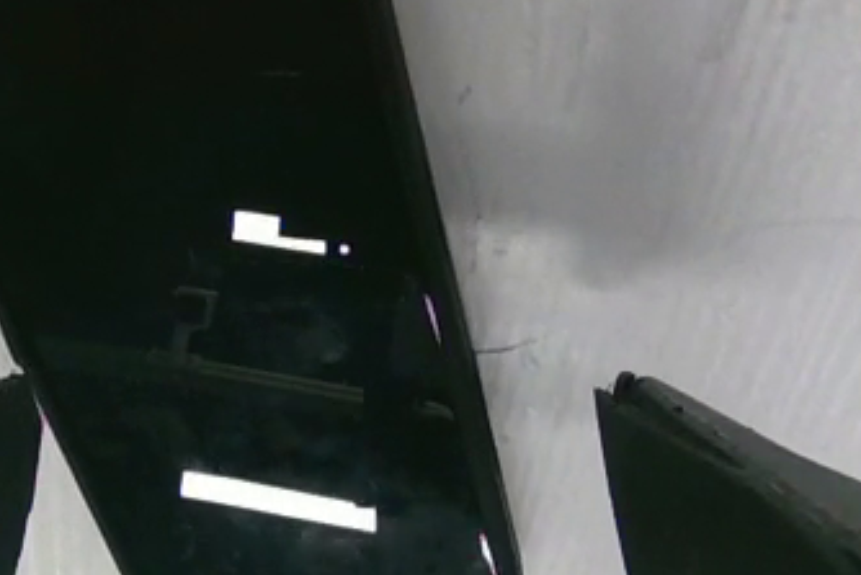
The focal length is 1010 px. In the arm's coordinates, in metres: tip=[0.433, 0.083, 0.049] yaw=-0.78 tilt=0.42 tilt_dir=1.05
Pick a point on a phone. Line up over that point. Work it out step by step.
Phone: pixel (148, 70)
Where the gripper would land: (330, 331)
Error right in the image ≈ -0.027 m
Error up in the image ≈ 0.043 m
Image right, in the arm's axes = (cos(yaw), sin(yaw)) = (cos(-0.78), sin(-0.78)) = (0.711, -0.703)
Image up, in the arm's axes = (-sin(yaw), cos(yaw)) = (0.703, 0.711)
Move = error right · image right + error up · image up = -0.027 · (0.711, -0.703) + 0.043 · (0.703, 0.711) = (0.011, 0.050) m
Target = tip + move = (0.433, 0.083) + (0.011, 0.050) = (0.444, 0.133) m
Distance to move = √(0.011² + 0.050²) = 0.051 m
Lined up before moving (within 0.02 m)? 0.051 ≥ 0.02, so no
